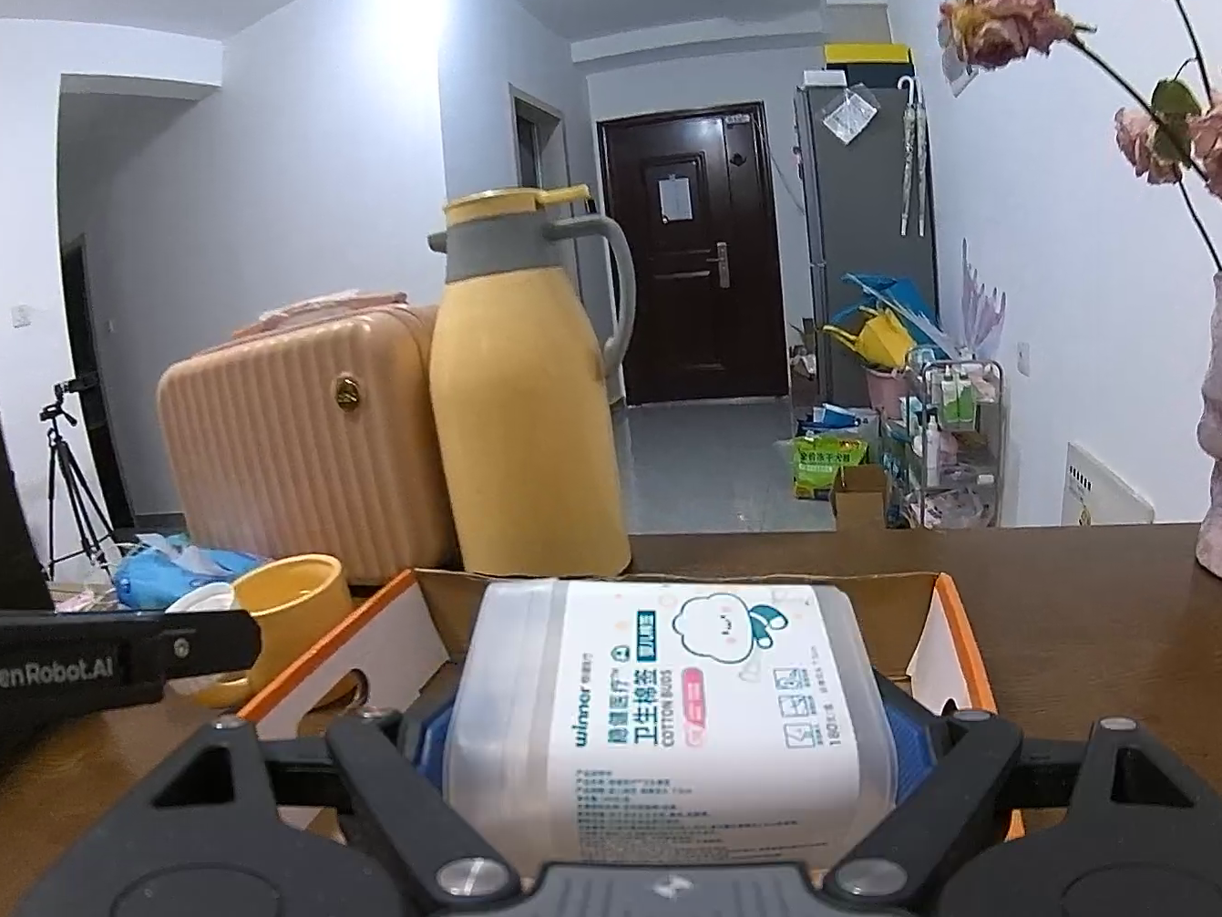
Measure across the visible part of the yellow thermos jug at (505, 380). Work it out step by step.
Physical size ≈ 13.5 cm
Endpoints: (429, 380), (605, 381)
Apparent size = √((605 − 429)² + (381 − 380)²) = 176 px
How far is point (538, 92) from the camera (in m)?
3.353
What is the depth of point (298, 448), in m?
0.505
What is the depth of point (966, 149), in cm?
189.7
